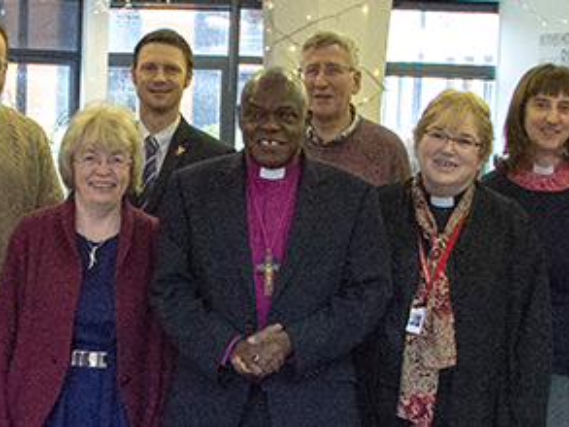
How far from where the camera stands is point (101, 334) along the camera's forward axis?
270 cm

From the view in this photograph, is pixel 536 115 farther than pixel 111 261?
Yes

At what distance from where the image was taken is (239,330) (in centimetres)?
266

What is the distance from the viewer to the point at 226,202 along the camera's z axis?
8.96ft

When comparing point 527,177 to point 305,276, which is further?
point 527,177

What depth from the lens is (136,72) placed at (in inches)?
146

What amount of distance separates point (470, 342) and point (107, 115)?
109cm

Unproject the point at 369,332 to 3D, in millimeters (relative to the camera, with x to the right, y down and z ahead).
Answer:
(208, 299, 2815)

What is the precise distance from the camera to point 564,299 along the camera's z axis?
3189 mm

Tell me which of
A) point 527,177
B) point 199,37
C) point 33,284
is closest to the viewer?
point 33,284

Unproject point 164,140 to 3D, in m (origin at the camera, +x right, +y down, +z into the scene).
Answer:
(-0.39, -0.24, 3.58)

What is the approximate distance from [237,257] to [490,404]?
782 millimetres

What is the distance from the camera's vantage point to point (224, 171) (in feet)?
9.16

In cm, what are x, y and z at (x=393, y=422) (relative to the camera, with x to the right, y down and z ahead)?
(27, 54, 292)

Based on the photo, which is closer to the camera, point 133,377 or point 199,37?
point 133,377

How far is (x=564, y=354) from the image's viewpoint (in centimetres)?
317

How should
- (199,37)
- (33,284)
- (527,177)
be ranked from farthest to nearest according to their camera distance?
1. (199,37)
2. (527,177)
3. (33,284)

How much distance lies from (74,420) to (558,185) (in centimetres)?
150

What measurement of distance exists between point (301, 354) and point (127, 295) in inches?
17.7

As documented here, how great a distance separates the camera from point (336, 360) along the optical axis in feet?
9.05

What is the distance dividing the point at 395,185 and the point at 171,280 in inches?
28.9

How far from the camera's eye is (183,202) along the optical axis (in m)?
2.75

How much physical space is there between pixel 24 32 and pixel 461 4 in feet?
15.5
